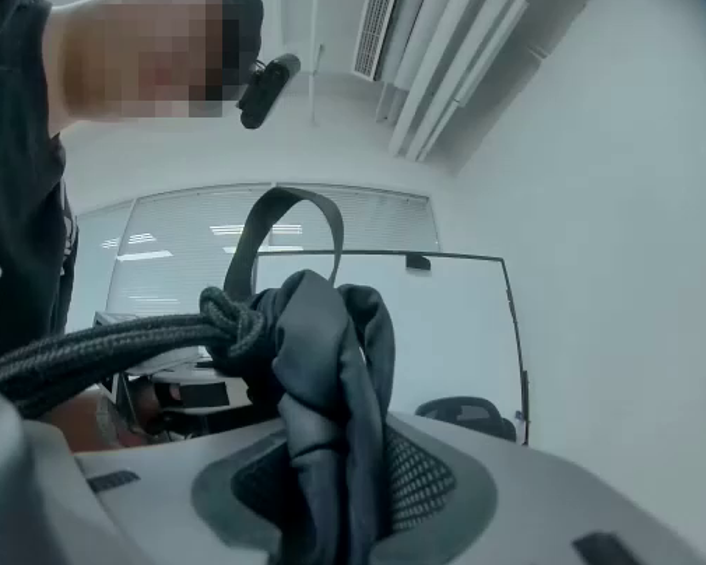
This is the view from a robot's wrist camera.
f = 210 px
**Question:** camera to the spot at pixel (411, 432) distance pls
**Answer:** 7 cm, roughly.

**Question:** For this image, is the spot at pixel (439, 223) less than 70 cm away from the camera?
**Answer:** No

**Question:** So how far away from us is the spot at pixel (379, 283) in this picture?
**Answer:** It's 88 cm away.

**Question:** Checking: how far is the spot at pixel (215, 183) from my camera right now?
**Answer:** 130 cm or so.

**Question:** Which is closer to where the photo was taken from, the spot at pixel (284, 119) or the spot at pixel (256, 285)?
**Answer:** the spot at pixel (256, 285)

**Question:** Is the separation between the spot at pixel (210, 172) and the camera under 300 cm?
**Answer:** Yes

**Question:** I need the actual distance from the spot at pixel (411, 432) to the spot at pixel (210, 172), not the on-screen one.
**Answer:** 187 cm or so.

